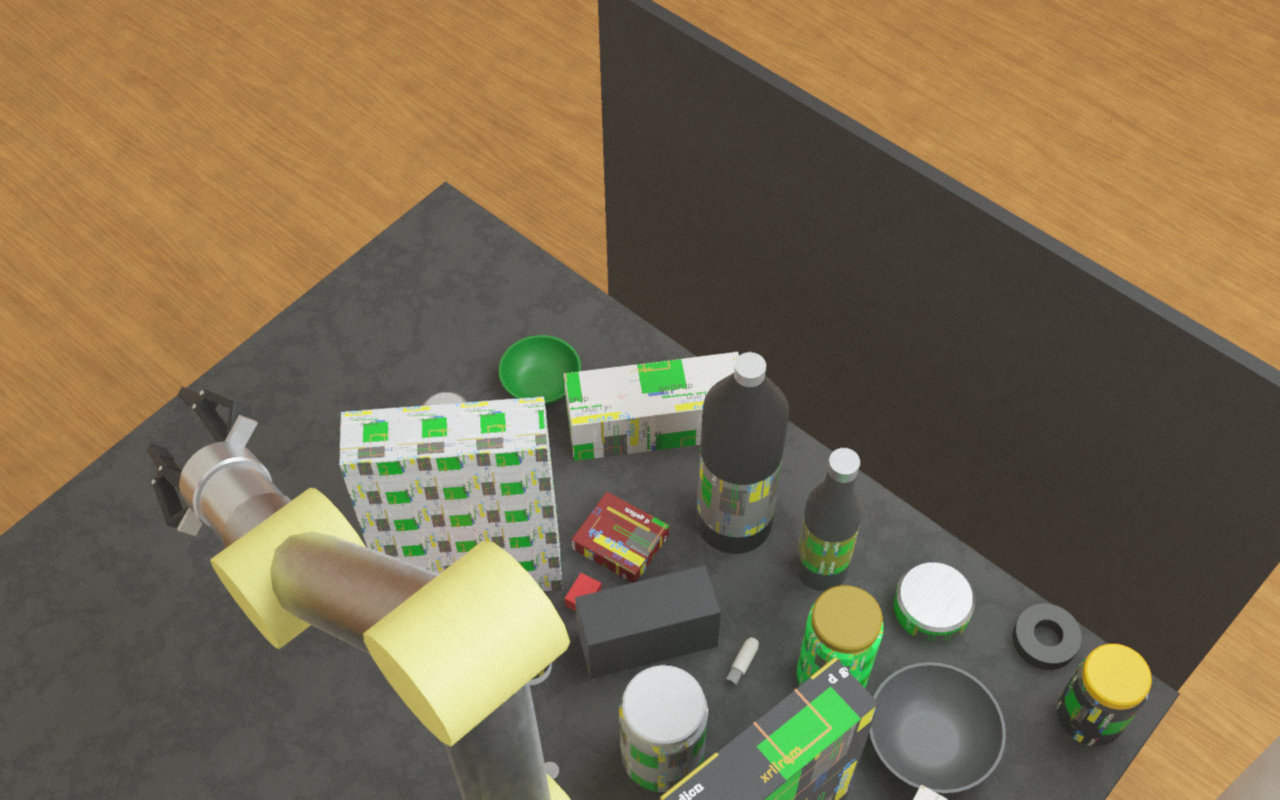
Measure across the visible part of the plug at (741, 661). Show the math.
Physical size ≈ 5.4 cm
Edge pixels: (730, 683), (754, 639)
Apparent size = √((754 - 730)² + (683 - 639)²) = 50 px
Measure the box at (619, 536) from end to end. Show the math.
Physical size ≈ 8.7 cm
Edge pixels: (587, 518), (653, 555)
Apparent size = √((653 - 587)² + (555 - 518)²) = 76 px
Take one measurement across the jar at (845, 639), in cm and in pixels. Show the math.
Physical size ≈ 7.3 cm
Edge pixels: (805, 631), (877, 646)
Apparent size = √((877 - 805)² + (646 - 631)²) = 74 px
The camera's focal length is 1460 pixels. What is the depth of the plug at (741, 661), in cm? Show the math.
Depth = focal length × physical size / apparent size = 1460 × 5.4 / 50 = 157.7 cm
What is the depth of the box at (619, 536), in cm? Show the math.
Depth = focal length × physical size / apparent size = 1460 × 8.7 / 76 = 167.1 cm
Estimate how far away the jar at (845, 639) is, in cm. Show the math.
Depth = focal length × physical size / apparent size = 1460 × 7.3 / 74 = 144.0 cm
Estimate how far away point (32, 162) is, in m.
3.13
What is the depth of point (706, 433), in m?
1.49
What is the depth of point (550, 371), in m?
1.79
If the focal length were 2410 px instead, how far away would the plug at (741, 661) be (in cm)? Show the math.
Depth = focal length × physical size / apparent size = 2410 × 5.4 / 50 = 260.3 cm
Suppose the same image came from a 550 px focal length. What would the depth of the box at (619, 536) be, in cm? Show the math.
Depth = focal length × physical size / apparent size = 550 × 8.7 / 76 = 63.0 cm
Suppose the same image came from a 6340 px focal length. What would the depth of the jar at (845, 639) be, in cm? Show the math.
Depth = focal length × physical size / apparent size = 6340 × 7.3 / 74 = 625.4 cm
